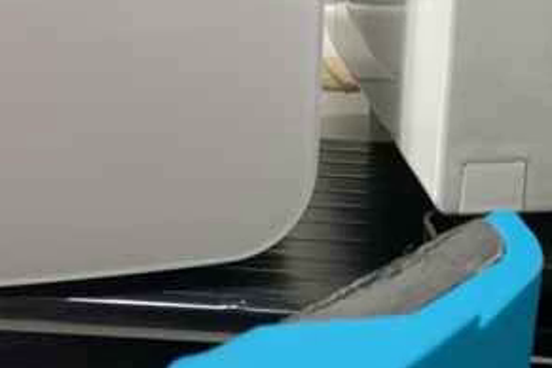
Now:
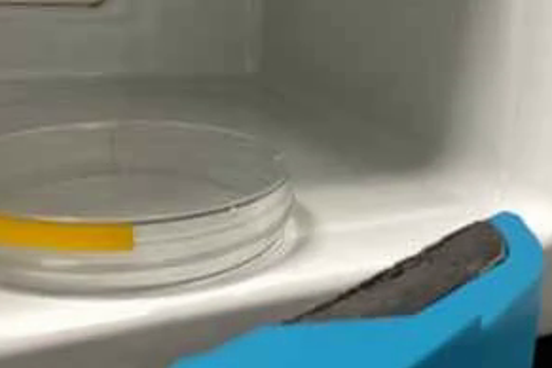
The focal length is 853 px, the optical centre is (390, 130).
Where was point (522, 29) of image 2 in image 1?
out of view
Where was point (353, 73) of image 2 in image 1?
out of view
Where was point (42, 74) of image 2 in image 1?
out of view
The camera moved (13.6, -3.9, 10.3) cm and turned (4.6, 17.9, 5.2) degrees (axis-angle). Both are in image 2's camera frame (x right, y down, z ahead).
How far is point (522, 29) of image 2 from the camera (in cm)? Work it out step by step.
In image 1: out of view, so can't triangulate
Depth by eye ≈ 26.3 cm
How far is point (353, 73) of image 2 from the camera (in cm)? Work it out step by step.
In image 1: out of view, so can't triangulate
Depth by eye ≈ 36.5 cm
